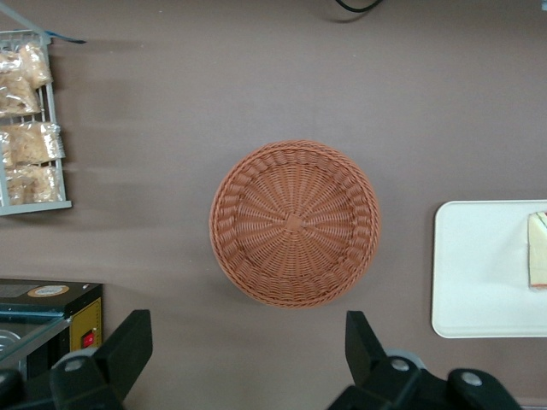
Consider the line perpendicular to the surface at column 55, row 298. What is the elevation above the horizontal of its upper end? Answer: about 2 deg
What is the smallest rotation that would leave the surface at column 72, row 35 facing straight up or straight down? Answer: about 0 deg
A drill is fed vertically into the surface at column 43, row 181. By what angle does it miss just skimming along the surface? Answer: about 78 deg
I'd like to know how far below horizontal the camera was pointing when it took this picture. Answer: about 86 deg
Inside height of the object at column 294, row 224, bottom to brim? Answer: about 45 millimetres
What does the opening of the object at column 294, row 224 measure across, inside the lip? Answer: about 275 millimetres
